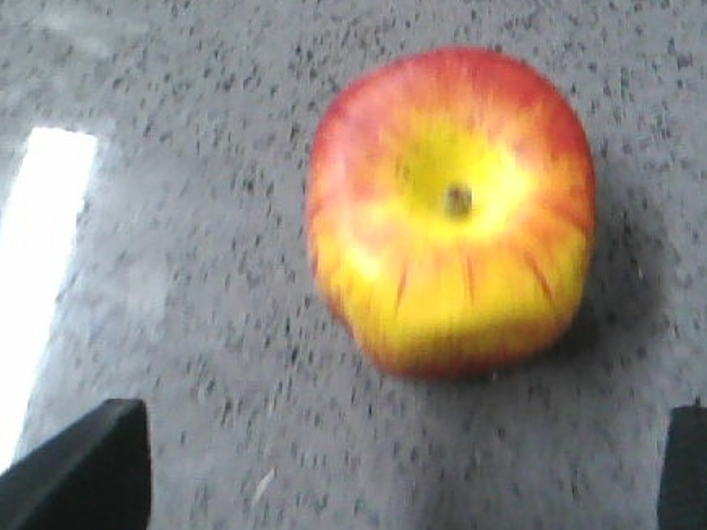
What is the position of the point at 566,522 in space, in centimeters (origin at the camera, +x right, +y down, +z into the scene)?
(5.5, 6.7, 20.6)

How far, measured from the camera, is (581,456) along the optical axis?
0.687ft

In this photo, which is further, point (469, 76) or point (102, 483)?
point (469, 76)

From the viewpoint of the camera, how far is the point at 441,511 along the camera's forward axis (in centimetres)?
20.8

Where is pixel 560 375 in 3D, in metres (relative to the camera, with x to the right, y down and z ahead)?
(0.056, 0.030, 0.215)

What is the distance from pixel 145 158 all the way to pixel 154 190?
0.010 metres

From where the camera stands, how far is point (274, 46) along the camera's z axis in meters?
0.242

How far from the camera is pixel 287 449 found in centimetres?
21.4

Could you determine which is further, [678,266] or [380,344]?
[678,266]

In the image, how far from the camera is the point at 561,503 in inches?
8.15

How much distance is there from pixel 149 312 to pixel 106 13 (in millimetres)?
93

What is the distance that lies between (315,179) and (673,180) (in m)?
0.114

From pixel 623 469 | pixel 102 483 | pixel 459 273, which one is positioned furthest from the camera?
pixel 623 469

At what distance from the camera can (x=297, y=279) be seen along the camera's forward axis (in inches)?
8.86

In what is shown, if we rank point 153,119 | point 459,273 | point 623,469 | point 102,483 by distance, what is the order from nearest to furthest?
point 102,483, point 459,273, point 623,469, point 153,119

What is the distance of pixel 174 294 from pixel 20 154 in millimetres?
61

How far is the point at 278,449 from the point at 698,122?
0.498 feet

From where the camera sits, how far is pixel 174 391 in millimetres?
219

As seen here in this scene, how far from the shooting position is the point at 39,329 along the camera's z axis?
0.225 meters

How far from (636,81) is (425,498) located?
135 millimetres

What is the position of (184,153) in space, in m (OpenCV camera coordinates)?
(-0.048, -0.032, 0.235)

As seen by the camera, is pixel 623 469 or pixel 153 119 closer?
pixel 623 469

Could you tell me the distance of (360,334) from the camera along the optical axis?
169 millimetres
